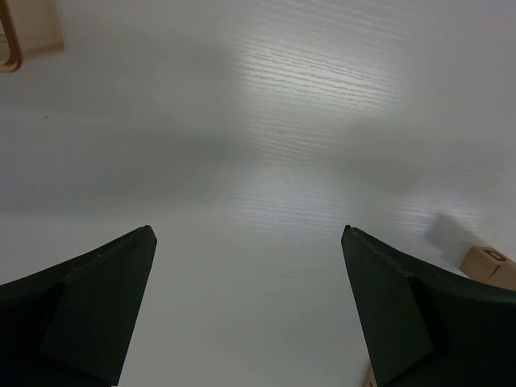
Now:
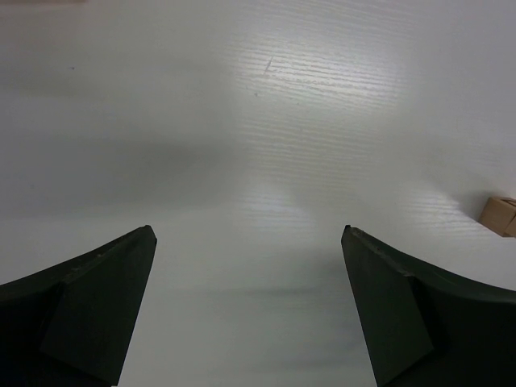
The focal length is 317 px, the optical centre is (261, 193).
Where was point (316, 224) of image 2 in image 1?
[298, 272]
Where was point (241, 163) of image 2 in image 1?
[223, 214]
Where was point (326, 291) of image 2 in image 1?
[305, 333]
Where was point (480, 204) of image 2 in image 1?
[461, 251]
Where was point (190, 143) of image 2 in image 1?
[171, 194]
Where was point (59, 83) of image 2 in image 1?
[31, 133]
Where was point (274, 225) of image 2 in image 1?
[255, 272]
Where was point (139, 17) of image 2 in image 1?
[120, 70]
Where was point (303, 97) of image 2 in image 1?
[291, 152]
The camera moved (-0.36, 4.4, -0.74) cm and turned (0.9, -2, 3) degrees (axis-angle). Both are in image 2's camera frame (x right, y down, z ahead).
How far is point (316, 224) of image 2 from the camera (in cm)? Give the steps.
Same point in image 1: (298, 272)
Lens distortion: small
With the camera's turn undone = (298, 272) rotated by (-0.9, 2, -3) degrees = (314, 275)
Disparity in y = 275 - 224 = 51 px
Pixels from centre = 275 - 193 = 82 px
Depth = (focal length * move down - pixels from centre * move ahead) / disparity = (317 * 4.4 - 82 * (-0.74)) / 51 = (1394.8 - (-60.68)) / 51 = 1455.48 / 51 = 28.5 cm
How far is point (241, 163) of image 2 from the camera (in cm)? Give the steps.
Same point in image 1: (223, 214)
Lens distortion: small
With the camera's turn undone = (223, 214) rotated by (-0.9, 2, -3) degrees = (235, 221)
Disparity in y = 221 - 163 = 58 px
Pixels from centre = 221 - 193 = 28 px
Depth = (focal length * move down - pixels from centre * move ahead) / disparity = (317 * 4.4 - 28 * (-0.74)) / 58 = (1394.8 - (-20.72)) / 58 = 1415.52 / 58 = 24.4 cm
